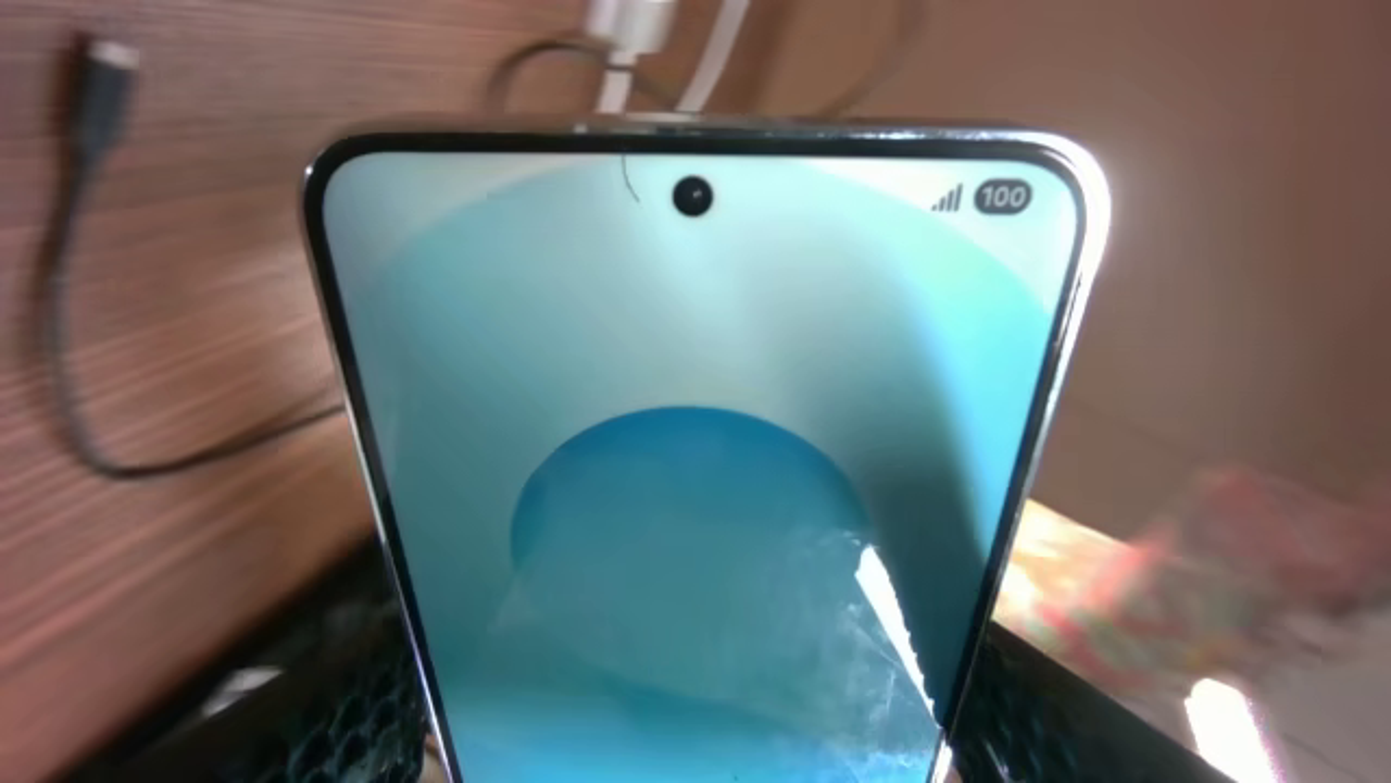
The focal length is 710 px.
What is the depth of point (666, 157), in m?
0.06
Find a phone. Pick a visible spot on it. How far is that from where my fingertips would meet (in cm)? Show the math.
Where the fingertips would meet: at (689, 643), depth ≈ 9.5 cm
Phone: at (703, 336), depth ≈ 6.9 cm
Ahead = object depth - fingertip depth = 6.9 - 9.5 = -2.6 cm
Right of the fingertips ≈ 0.2 cm
Down from the fingertips ≈ -3.9 cm
Total distance = √(ahead² + right² + down²) = √((-2.6)² + 0.2² + (-3.9)²) = 4.7 cm
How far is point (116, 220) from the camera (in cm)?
22.4
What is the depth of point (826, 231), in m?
0.06
